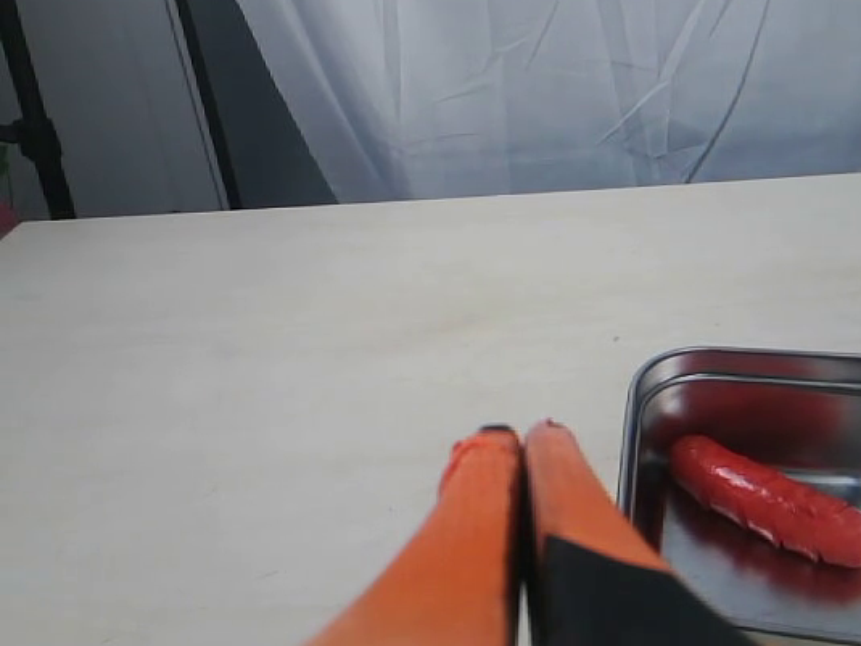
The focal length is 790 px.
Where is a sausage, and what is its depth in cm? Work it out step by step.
Position in the image: (807, 521)
Edge pixels: (761, 536), (788, 479)
Size in pixels = √((788 − 761)² + (536 − 479)²) = 63 px
Physical size ≈ 2.7 cm
Distance from the camera = focal length × physical size ÷ size in pixels = 790 × 2.7 ÷ 63 = 33.9 cm
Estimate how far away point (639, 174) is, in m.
0.786
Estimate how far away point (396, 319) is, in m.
0.531
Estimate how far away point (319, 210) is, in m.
0.692
